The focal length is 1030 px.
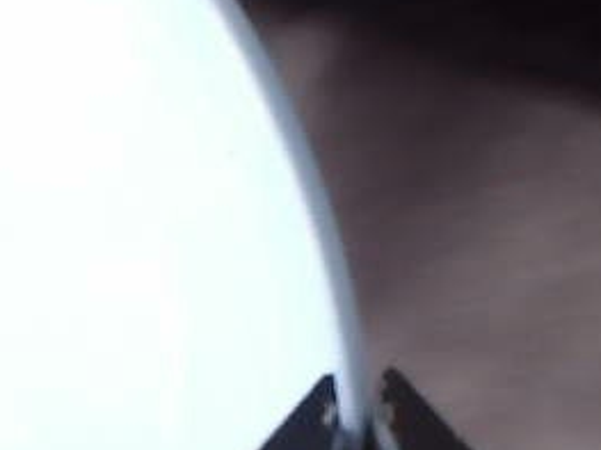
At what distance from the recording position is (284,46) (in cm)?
36.6

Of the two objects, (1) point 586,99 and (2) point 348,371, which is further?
(1) point 586,99

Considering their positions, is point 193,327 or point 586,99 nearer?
point 193,327

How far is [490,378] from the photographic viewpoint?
0.976 ft

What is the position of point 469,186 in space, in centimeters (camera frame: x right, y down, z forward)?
(5.2, -1.2, 31.6)

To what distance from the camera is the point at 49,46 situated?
0.17 m

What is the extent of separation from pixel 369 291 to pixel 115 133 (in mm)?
172

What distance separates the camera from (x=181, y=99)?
0.16m

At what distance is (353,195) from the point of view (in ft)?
1.10

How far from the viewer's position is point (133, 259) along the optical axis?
16.8 cm

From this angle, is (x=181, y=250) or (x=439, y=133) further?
(x=439, y=133)

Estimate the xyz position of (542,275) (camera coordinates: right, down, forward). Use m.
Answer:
(0.071, 0.015, 0.296)

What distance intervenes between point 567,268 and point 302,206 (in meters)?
0.17

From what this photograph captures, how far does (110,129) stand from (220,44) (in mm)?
26

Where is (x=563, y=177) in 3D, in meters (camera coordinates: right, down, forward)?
(0.078, -0.014, 0.300)

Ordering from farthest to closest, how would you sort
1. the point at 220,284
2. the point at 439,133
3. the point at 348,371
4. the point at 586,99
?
the point at 439,133 > the point at 586,99 > the point at 220,284 > the point at 348,371

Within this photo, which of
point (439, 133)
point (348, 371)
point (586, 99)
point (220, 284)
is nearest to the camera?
point (348, 371)

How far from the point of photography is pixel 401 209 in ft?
1.07

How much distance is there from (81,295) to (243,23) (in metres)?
0.06

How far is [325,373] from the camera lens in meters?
0.14

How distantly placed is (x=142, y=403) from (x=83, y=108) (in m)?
0.05

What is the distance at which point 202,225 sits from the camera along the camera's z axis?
0.16m

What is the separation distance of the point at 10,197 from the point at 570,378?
171mm
